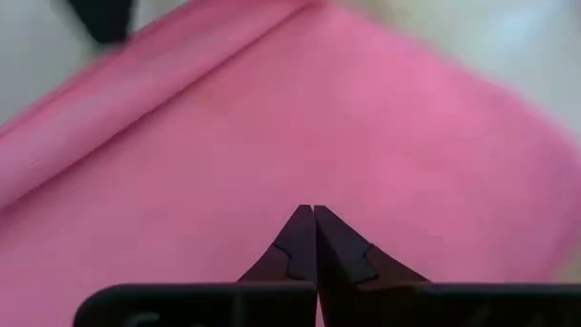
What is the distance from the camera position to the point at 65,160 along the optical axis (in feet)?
0.472

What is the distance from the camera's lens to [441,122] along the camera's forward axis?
0.546ft

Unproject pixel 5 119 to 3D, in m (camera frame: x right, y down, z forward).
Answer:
(-0.154, -0.024, 0.166)

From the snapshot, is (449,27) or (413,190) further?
(449,27)

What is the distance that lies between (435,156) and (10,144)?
196mm

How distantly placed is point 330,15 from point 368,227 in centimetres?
13.3

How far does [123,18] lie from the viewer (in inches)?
5.53

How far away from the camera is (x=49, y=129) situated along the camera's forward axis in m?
0.136

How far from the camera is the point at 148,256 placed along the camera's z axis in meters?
0.138

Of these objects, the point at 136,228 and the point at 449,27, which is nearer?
the point at 136,228

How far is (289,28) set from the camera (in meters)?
0.189

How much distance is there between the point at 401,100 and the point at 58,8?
0.223 m

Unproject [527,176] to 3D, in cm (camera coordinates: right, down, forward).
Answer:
(11.9, 0.7, 15.5)

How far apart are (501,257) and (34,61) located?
0.270 meters

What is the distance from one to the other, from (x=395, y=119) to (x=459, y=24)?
8.4 cm

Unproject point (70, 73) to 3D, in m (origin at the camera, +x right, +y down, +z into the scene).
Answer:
(-0.128, -0.052, 0.177)

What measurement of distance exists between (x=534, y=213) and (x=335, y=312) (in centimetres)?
12.9

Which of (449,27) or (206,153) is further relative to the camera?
(449,27)

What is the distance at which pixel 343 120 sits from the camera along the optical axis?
166 mm

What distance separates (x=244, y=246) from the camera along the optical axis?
0.141m

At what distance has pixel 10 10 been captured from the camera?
0.196 metres
